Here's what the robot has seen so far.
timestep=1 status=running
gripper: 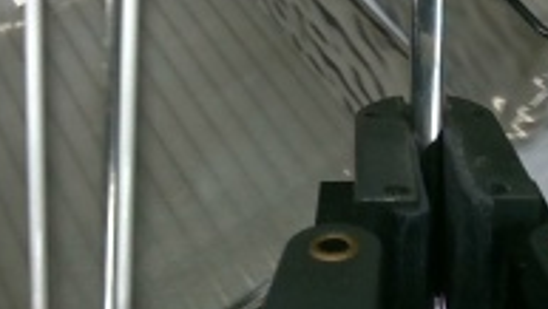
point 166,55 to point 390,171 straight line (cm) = 20.7
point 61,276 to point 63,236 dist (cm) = 1.5
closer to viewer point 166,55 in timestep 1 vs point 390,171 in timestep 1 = point 390,171 in timestep 1
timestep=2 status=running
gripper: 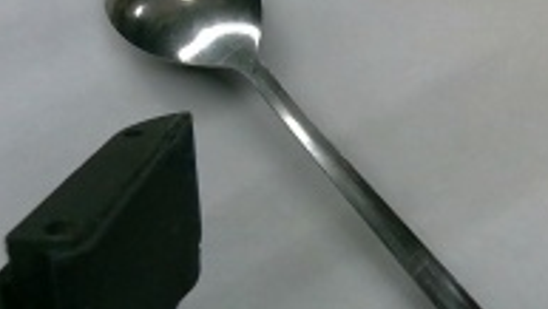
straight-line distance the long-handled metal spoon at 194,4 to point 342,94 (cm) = 4.5
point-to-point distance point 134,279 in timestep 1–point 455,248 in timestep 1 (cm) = 17.2
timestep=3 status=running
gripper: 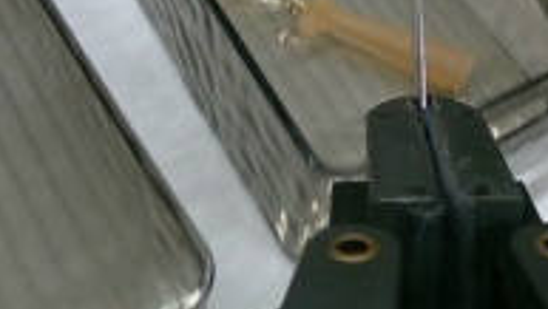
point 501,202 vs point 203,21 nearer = point 501,202
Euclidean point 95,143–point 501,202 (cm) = 19.4
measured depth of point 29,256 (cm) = 22.9
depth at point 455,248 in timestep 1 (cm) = 8.0
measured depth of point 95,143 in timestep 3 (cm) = 24.5
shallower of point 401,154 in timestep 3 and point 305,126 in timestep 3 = point 401,154 in timestep 3
